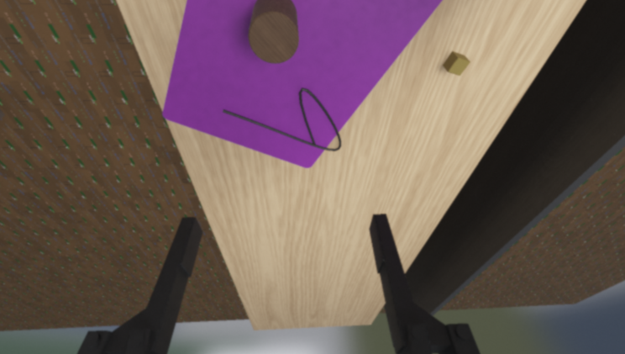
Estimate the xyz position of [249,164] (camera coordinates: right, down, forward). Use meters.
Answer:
(-0.129, -0.024, 0.577)

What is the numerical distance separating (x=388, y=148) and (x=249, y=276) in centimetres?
67.1

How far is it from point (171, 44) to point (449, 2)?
37.7 cm

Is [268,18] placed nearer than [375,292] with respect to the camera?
Yes

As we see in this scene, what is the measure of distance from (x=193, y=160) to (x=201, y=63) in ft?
0.68

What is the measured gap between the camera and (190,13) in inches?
14.51

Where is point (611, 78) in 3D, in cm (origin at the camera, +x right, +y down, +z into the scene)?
(45.8, -15.0, 45.2)

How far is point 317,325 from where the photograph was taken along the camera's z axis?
1.46m

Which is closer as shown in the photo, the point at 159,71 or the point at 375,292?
the point at 159,71

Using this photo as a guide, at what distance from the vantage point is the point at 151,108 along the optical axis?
4.977ft

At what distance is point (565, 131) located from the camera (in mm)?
526

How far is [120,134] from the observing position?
1.63m

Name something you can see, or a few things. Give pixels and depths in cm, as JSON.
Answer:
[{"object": "block", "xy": [456, 63], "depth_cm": 42.3}, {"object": "cylinder", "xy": [274, 28], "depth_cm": 32.0}]

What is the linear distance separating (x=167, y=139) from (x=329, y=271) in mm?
1268

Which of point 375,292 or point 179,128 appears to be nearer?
point 179,128

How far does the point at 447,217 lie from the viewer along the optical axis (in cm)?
92.3

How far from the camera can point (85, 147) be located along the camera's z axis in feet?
5.50

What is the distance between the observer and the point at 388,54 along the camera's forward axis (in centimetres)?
42.6
